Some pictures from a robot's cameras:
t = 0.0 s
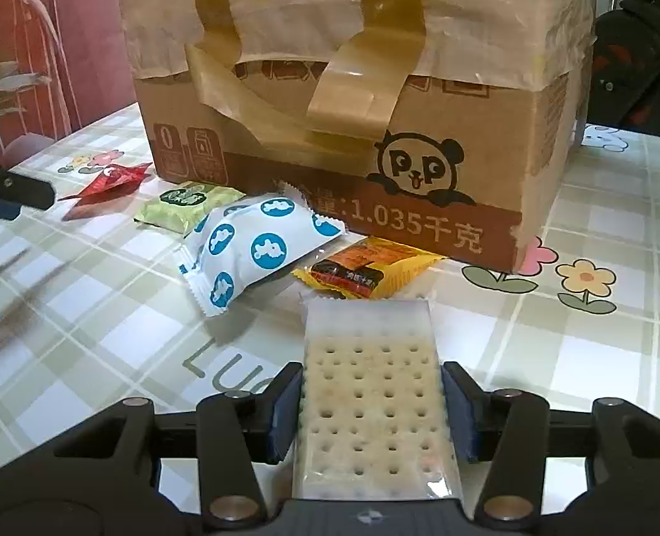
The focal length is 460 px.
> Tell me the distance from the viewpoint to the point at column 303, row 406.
12.0 centimetres
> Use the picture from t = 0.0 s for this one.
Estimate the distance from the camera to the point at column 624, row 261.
20.8 centimetres
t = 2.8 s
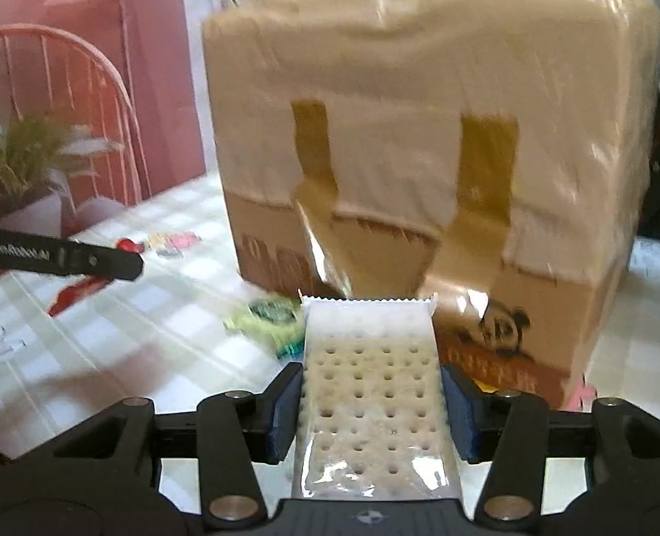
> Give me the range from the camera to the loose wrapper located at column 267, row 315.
33.8 centimetres
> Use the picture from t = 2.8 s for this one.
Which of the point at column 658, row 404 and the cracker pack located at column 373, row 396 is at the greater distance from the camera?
the point at column 658, row 404
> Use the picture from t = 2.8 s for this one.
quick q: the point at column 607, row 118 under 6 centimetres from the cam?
no
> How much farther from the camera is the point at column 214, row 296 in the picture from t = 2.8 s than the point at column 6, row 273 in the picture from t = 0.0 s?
11.6 centimetres
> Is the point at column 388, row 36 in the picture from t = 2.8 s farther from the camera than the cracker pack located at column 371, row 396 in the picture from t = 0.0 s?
yes
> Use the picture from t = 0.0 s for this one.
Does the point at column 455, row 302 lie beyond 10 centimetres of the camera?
yes
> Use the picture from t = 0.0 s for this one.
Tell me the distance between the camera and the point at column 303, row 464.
10.5 centimetres
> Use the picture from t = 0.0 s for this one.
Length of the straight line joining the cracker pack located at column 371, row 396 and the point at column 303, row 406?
1.8 centimetres
